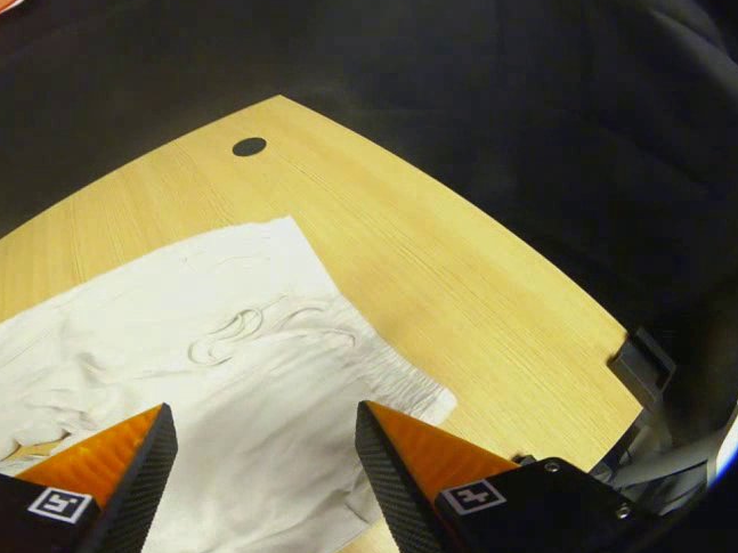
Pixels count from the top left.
The range offset of the surface at column 374, row 279 beyond the gathered elastic waist at pixel column 365, row 350 is 51 mm.
From where the picture was taken, the trousers at pixel column 162, row 372 is about 268 mm away.
The surface at column 224, row 342 appears at a camera distance of 290 mm.
